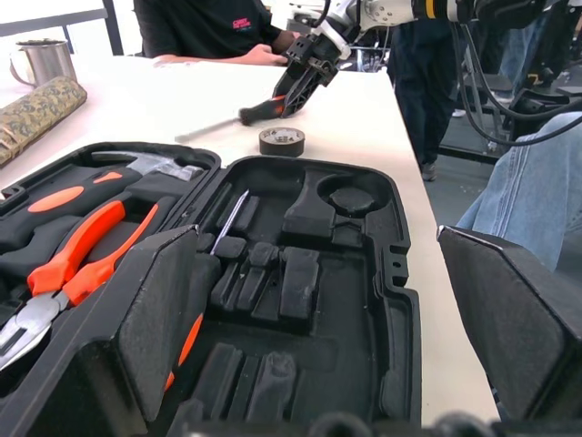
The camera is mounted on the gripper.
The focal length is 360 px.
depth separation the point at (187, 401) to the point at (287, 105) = 12.2 in
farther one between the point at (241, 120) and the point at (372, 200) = the point at (241, 120)
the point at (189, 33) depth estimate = 41.0 in
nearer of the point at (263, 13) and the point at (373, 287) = the point at (373, 287)
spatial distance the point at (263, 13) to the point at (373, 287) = 45.3 in
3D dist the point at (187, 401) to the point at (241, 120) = 14.7 in
